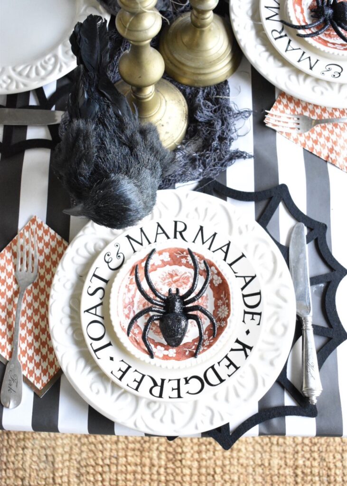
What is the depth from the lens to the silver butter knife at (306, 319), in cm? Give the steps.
Edge pixels: (295, 224), (313, 404)
True size parallel to the image plane ≈ 31.6 cm
Apparent size = √((313 - 295)² + (404 - 224)²) = 181 px
Focal length ≈ 450 px
Depth = focal length × true size / apparent size = 450 × 31.6 / 181 = 78.6 cm
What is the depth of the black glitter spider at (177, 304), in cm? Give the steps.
Edge pixels: (153, 248), (153, 358)
True size parallel to the image plane ≈ 18.2 cm
Apparent size = 358 - 248 = 110 px
Depth = focal length × true size / apparent size = 450 × 18.2 / 110 = 74.5 cm
